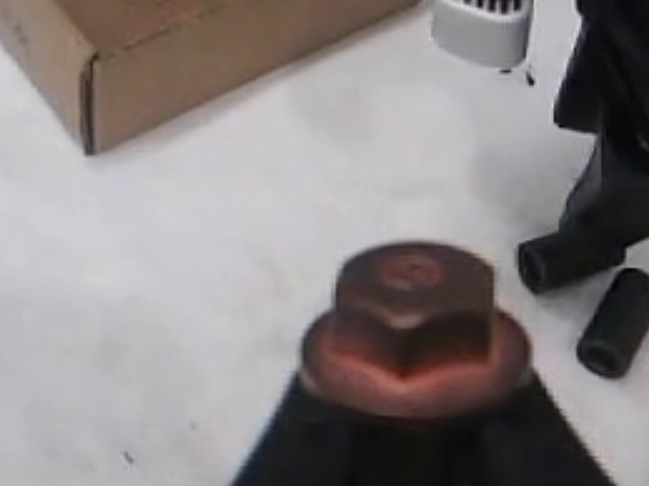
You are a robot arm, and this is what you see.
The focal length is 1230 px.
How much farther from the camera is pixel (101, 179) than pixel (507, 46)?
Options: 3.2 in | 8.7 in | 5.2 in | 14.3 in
5.2 in
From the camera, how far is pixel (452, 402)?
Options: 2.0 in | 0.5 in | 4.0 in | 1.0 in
4.0 in
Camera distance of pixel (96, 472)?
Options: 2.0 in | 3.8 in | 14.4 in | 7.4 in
14.4 in
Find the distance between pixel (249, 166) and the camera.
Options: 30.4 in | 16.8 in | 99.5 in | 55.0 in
16.8 in
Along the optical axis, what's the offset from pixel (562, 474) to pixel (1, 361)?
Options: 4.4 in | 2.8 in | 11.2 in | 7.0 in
11.2 in
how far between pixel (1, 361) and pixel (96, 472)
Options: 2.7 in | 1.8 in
1.8 in
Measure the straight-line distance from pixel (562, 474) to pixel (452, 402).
0.4 in
